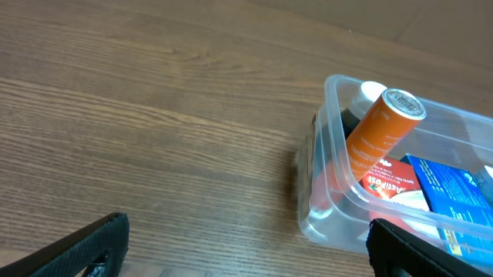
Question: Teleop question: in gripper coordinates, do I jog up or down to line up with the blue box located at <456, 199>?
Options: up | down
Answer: down

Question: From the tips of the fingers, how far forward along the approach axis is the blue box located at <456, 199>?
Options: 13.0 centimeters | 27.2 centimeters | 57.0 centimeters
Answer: 13.0 centimeters

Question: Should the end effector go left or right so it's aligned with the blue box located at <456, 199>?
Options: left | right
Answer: right

